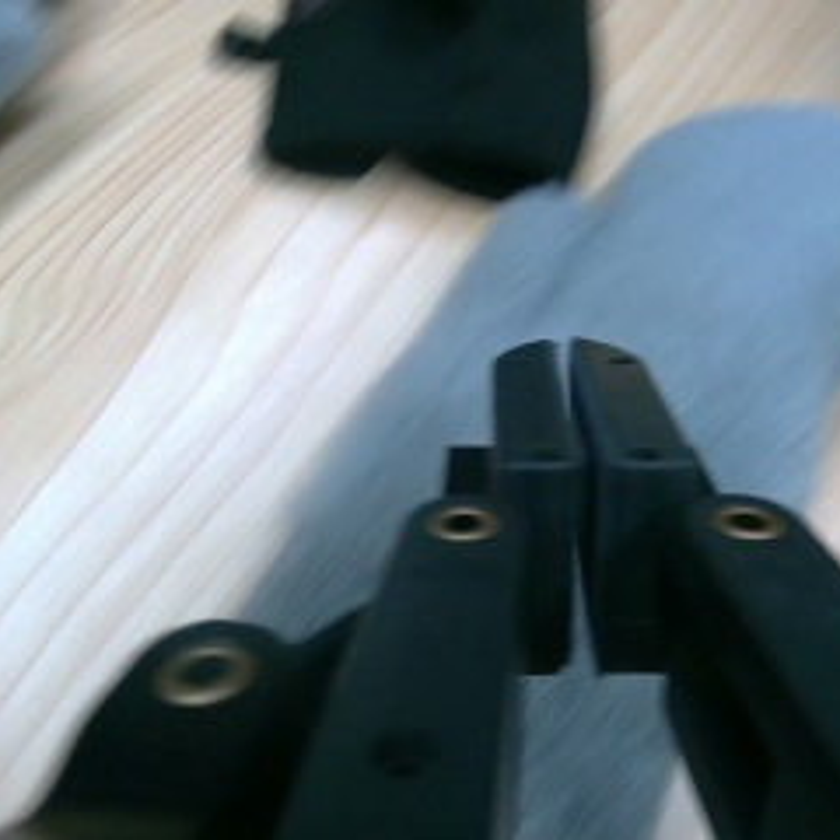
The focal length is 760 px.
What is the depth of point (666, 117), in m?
0.24
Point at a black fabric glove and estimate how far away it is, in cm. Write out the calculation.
Pixel: (446, 82)
Endpoints: (274, 99), (589, 99)
Size in the image = 589 - 274 = 315 px
Physical size ~ 8.6 cm
Distance = focal length * physical size / size in the image = 760 * 8.6 / 315 = 20.7 cm
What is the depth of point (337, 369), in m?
0.18
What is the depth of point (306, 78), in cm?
20.4
